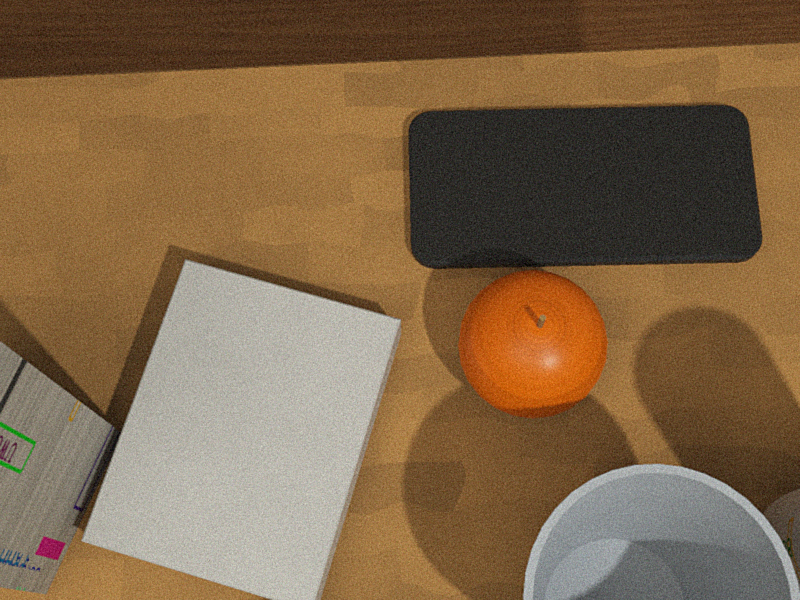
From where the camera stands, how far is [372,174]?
20.34 inches

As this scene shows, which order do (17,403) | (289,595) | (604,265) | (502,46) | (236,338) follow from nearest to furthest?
1. (17,403)
2. (289,595)
3. (236,338)
4. (604,265)
5. (502,46)

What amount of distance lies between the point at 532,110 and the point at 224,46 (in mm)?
999

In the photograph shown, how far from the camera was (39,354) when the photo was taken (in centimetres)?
49.3

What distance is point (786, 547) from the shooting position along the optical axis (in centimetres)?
41.8

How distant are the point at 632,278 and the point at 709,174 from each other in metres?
0.059

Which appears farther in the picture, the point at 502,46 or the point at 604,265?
the point at 502,46

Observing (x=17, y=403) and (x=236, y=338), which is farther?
(x=236, y=338)

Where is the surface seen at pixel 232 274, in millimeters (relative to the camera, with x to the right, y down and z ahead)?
(-71, -11, 477)

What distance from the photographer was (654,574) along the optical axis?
45.9cm

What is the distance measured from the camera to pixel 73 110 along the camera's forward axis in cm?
52.8

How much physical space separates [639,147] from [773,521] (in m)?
0.174

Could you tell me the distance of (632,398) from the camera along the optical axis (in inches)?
19.08

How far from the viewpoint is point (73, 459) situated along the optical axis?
435 millimetres

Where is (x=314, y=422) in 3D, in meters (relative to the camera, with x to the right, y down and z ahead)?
(-0.035, 0.050, 0.458)

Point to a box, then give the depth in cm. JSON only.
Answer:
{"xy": [246, 434], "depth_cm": 45.7}

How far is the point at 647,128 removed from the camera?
513 millimetres

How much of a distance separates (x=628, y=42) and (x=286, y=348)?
1087mm
